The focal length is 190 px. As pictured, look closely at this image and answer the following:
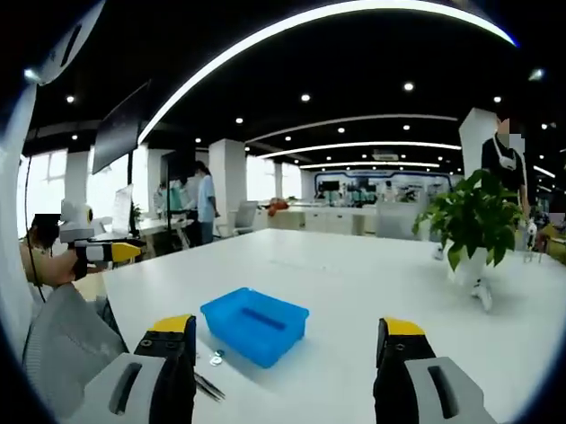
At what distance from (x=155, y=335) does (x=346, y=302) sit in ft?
1.301

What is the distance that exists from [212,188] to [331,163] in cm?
381.5

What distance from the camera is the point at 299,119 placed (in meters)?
3.585

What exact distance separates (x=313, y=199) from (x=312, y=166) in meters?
0.966

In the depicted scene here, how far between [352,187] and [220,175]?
11.268ft

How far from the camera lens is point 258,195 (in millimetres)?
5141

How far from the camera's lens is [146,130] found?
8.458 ft

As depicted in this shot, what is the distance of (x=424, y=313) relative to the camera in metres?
0.279

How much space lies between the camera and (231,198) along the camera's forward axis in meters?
3.995

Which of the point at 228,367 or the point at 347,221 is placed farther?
the point at 347,221

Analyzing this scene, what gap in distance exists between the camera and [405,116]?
2792mm

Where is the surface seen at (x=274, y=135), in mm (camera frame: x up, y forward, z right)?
(1849, 4297, -207)

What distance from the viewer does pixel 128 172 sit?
739 millimetres

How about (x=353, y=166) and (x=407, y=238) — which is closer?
(x=407, y=238)

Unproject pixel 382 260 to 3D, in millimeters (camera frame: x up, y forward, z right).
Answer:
(-180, 632, 377)

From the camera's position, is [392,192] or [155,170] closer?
[155,170]

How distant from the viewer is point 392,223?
1479mm
